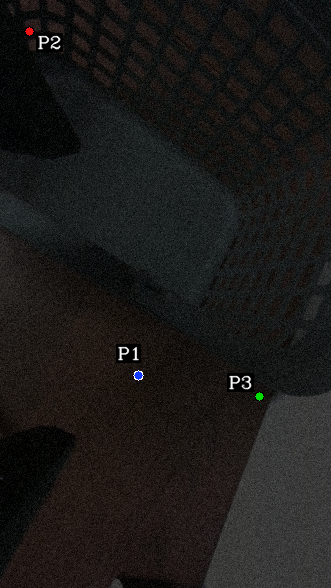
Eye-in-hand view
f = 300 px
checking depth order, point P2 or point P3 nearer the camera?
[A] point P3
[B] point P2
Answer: [B] point P2
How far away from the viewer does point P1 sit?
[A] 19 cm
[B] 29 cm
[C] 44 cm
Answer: [C] 44 cm
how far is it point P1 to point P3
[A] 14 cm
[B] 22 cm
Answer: [B] 22 cm
